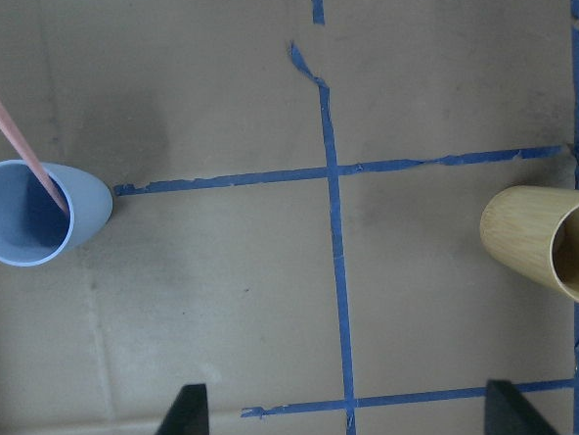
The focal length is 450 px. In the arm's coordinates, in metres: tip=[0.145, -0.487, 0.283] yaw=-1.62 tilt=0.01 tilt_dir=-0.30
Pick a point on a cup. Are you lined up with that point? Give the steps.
Cup: at (38, 214)
Going straight down, the gripper lands at: (322, 264)
Error right in the picture ≈ -0.251 m
Error up in the picture ≈ 0.054 m
Picture right, in the arm's axes = (cos(yaw), sin(yaw)) = (cos(-1.62), sin(-1.62)) = (-0.049, -0.999)
Picture up, in the arm's axes = (-sin(yaw), cos(yaw)) = (0.999, -0.049)
Move = error right × picture right + error up × picture up = -0.251 × (-0.049, -0.999) + 0.054 × (0.999, -0.049) = (0.066, 0.248) m
Target = tip + move = (0.145, -0.487) + (0.066, 0.248) = (0.211, -0.239) m
Length of the move = √(0.066² + 0.248²) = 0.257 m
Lined up (within 0.02 m)? 0.257 ≥ 0.02, so no
